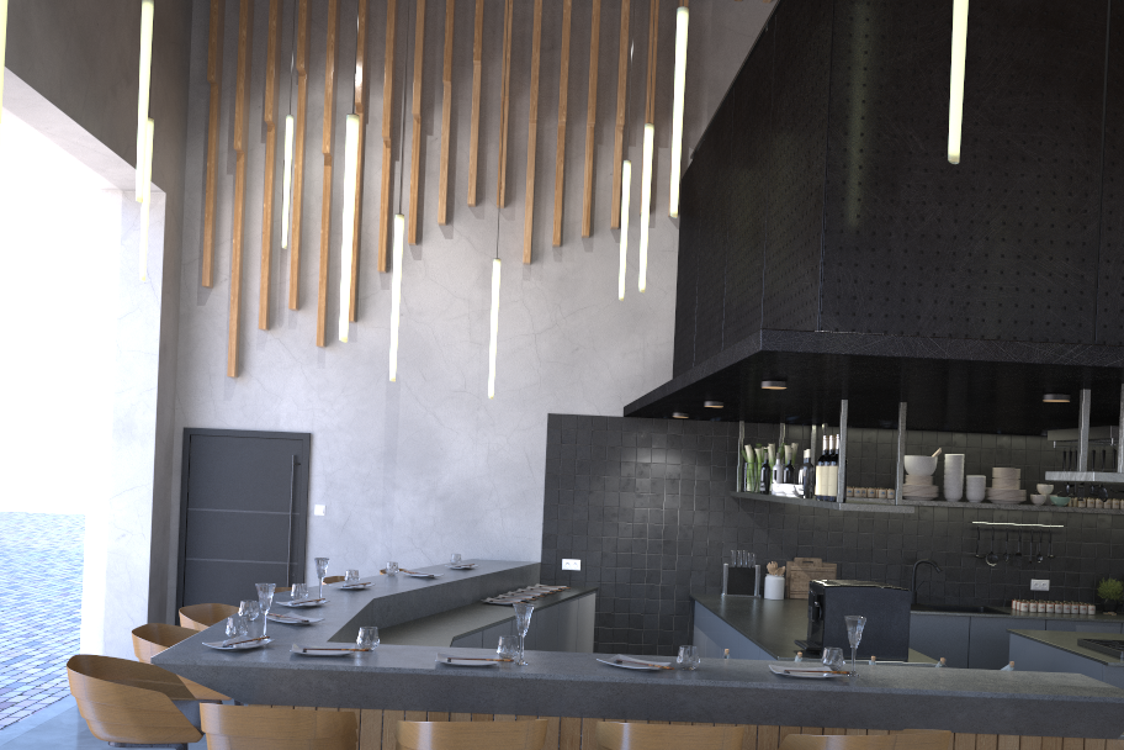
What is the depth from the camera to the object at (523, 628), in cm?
419.1
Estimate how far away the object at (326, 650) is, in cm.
421.3
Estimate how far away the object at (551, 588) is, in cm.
849.1
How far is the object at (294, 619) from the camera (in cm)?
500.2
